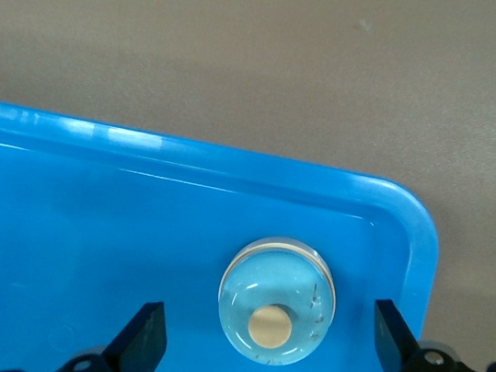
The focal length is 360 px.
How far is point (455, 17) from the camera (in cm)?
19.5
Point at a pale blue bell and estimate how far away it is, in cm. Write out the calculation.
Pixel: (277, 299)
Endpoints: (276, 237), (276, 365)
Apparent span = 365 - 237 = 128 px
Real span ≈ 6.3 cm
Distance = focal length × real span / apparent span = 360 × 6.3 / 128 = 17.7 cm
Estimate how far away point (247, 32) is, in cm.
20.0
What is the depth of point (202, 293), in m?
0.207
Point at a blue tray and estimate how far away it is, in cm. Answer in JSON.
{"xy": [107, 231], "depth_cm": 20.7}
